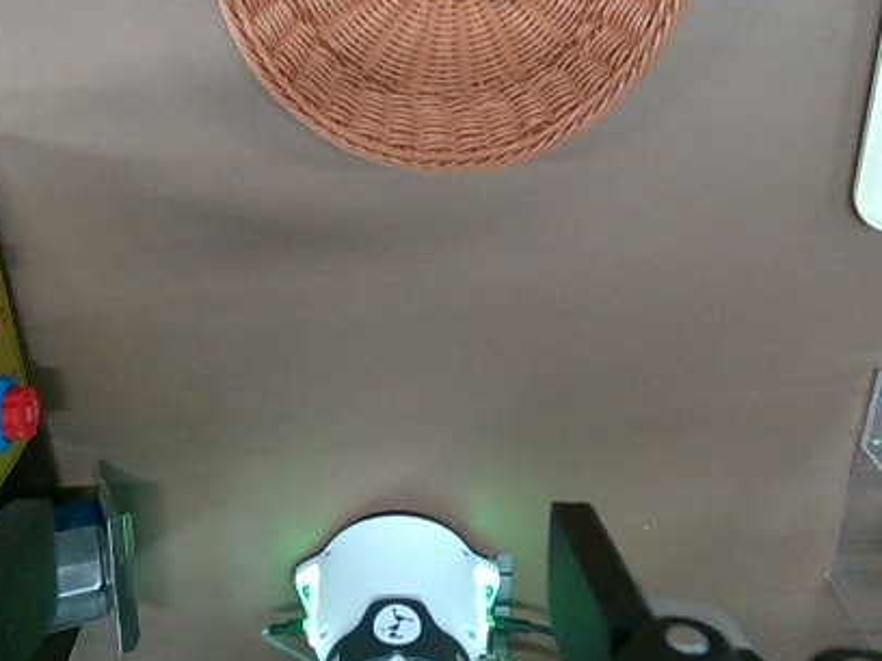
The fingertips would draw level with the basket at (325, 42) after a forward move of 0.43 meters.
